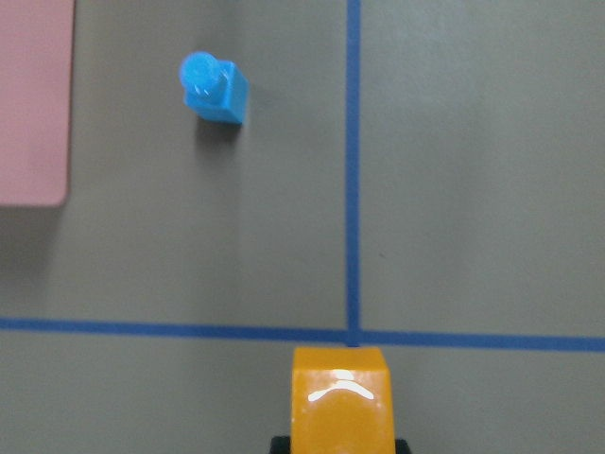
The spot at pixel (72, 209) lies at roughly 13.4 in from the camera.
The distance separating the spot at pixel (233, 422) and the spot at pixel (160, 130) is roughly 8.8 in.
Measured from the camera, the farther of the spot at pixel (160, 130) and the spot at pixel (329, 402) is the spot at pixel (160, 130).
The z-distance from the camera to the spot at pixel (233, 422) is 12.5 in.
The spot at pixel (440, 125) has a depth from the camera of 12.1 in.
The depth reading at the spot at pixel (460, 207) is 11.9 in.
